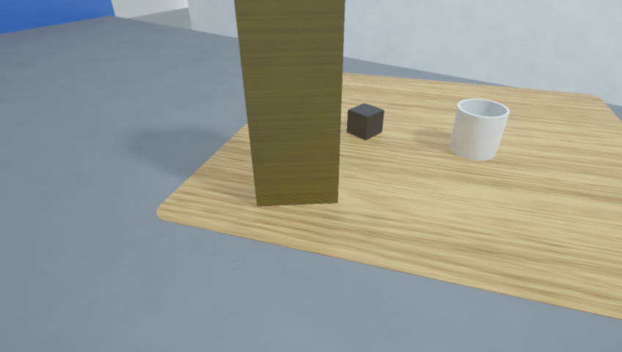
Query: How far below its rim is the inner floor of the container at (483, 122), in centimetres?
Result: 3.5
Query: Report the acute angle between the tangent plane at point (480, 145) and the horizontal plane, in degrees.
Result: 88
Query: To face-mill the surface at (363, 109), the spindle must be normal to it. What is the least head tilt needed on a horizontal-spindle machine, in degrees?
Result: 90
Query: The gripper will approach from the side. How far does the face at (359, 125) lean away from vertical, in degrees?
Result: 0
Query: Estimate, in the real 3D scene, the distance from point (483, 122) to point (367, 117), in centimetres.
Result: 10.5
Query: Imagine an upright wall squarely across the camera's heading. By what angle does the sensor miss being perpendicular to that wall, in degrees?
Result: 57
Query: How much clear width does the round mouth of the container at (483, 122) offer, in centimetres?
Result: 4.0
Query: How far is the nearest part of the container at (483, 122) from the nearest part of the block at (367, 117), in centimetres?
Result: 6.9
